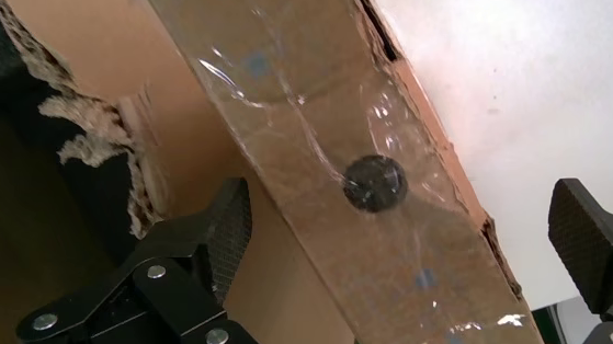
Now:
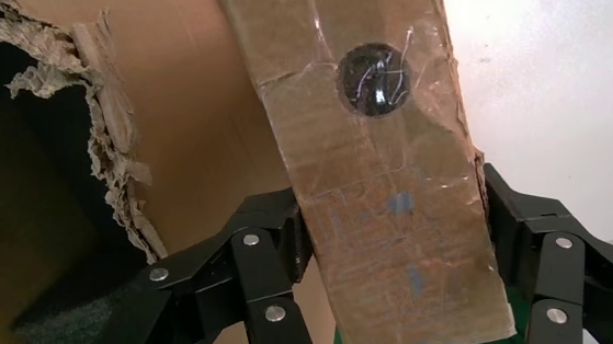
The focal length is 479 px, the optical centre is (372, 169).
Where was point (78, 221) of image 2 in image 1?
[100, 261]
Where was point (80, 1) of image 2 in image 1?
[125, 75]
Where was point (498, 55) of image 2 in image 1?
[506, 106]
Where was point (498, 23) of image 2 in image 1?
[505, 77]
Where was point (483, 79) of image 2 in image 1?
[491, 128]
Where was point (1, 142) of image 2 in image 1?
[31, 186]
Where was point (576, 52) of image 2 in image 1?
[580, 102]
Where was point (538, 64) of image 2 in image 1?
[545, 114]
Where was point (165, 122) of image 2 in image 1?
[196, 180]
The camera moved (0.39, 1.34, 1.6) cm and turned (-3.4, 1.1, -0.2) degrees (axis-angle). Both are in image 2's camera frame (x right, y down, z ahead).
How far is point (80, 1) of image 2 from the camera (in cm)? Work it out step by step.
Same point in image 1: (125, 75)
Lens distortion: small
With the camera's turn undone = (125, 75) rotated by (3.4, -1.1, 0.2) degrees = (110, 43)
Parallax in y = 43 - 1 = 42 px
Pixels from centre = 43 - 169 = -126 px
Depth = (focal length * move down - pixels from centre * move ahead) / parallax = (479 * 1.34 - (-126) * 1.6) / 42 = (641.86 - (-201.6)) / 42 = 843.46 / 42 = 20.1 cm
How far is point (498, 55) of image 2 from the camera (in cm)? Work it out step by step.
Same point in image 1: (506, 106)
Lens distortion: small
With the camera's turn undone = (506, 106) rotated by (3.4, -1.1, 0.2) degrees = (498, 78)
Parallax in y = 78 - 55 = 23 px
Pixels from centre = 78 - 169 = -91 px
Depth = (focal length * move down - pixels from centre * move ahead) / parallax = (479 * 1.34 - (-91) * 1.6) / 23 = (641.86 - (-145.6)) / 23 = 787.46 / 23 = 34.2 cm
